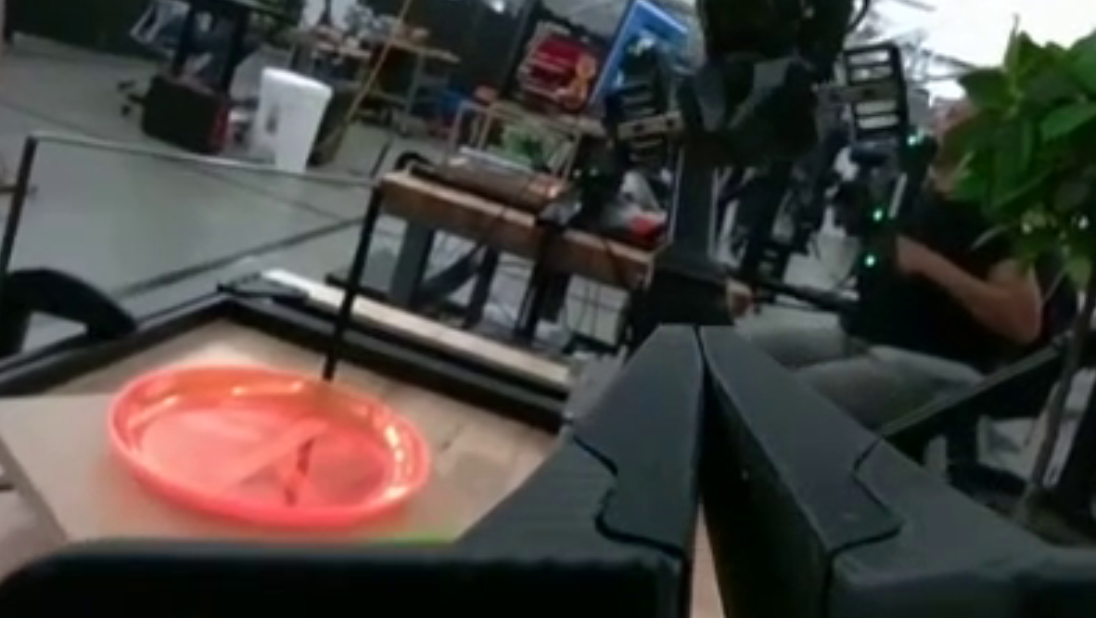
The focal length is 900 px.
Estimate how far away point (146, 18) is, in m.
4.937
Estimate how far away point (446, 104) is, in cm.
509.8
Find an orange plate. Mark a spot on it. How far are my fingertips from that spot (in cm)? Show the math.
Where the fingertips would meet: pixel (707, 367), depth ~ 11.0 cm
Orange plate: pixel (262, 444), depth ~ 48.1 cm
Ahead = object depth - fingertip depth = 48.1 - 11.0 = 37.1 cm
Right of the fingertips ~ -20.3 cm
Down from the fingertips ~ 10.7 cm
Distance = sqrt(ahead**2 + right**2 + down**2) = sqrt(37.1**2 + (-20.3)**2 + 10.7**2) = 43.6 cm
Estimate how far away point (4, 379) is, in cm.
52.4
